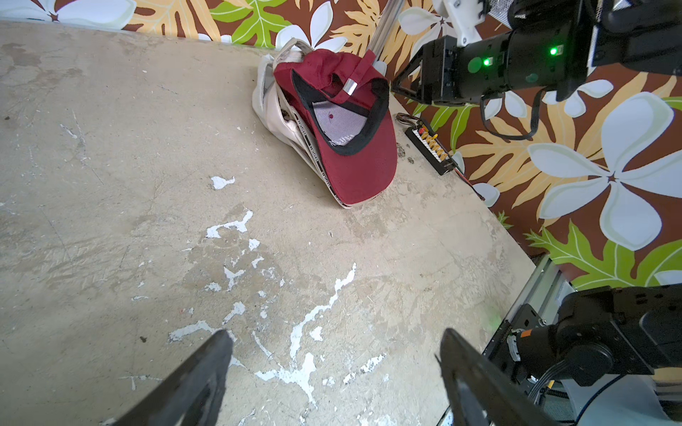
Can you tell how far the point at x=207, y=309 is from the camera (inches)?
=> 9.8 in
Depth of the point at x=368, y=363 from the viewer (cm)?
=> 28.5 cm
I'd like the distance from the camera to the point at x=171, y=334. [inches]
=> 8.9 in
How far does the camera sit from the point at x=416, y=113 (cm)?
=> 74.8 cm
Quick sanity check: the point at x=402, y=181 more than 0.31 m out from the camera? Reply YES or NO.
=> YES
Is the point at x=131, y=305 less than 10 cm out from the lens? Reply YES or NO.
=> NO
